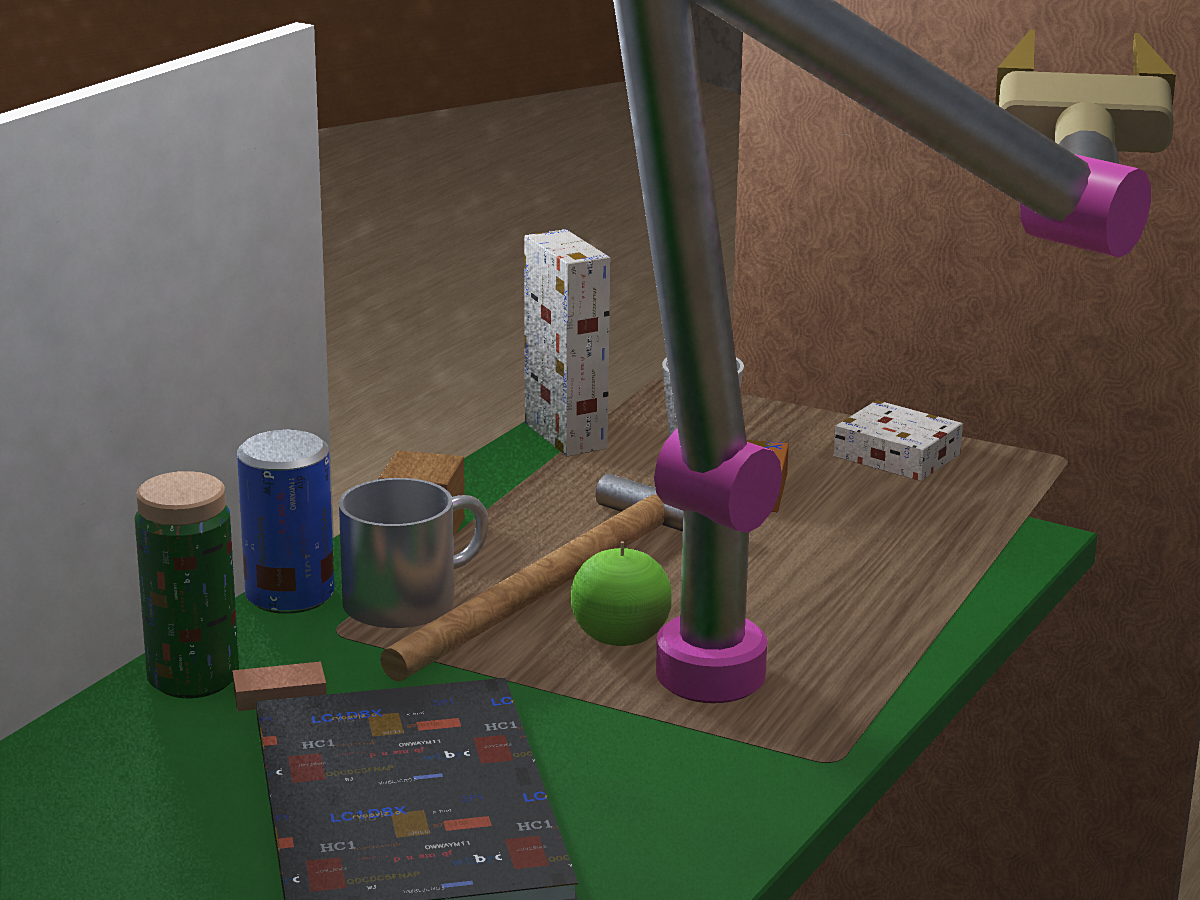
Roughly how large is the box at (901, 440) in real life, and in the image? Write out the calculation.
Physical size ≈ 10.4 cm
Endpoints: (837, 424), (955, 455)
Apparent size = √((955 − 837)² + (455 − 424)²) = 122 px
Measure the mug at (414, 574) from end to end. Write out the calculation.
Physical size ≈ 11.3 cm
Endpoints: (414, 479), (414, 626)
Apparent size = 626 − 479 = 147 px
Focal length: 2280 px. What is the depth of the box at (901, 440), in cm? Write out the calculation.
Depth = focal length × physical size / apparent size = 2280 × 10.4 / 122 = 194.4 cm
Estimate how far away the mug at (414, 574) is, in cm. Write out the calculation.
Depth = focal length × physical size / apparent size = 2280 × 11.3 / 147 = 175.3 cm
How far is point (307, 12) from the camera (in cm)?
538.9
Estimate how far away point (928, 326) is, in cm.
223.5
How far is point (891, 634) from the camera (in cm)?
165.1
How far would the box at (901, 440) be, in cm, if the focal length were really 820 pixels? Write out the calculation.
Depth = focal length × physical size / apparent size = 820 × 10.4 / 122 = 69.9 cm
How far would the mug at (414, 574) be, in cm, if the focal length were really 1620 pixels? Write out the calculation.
Depth = focal length × physical size / apparent size = 1620 × 11.3 / 147 = 124.5 cm
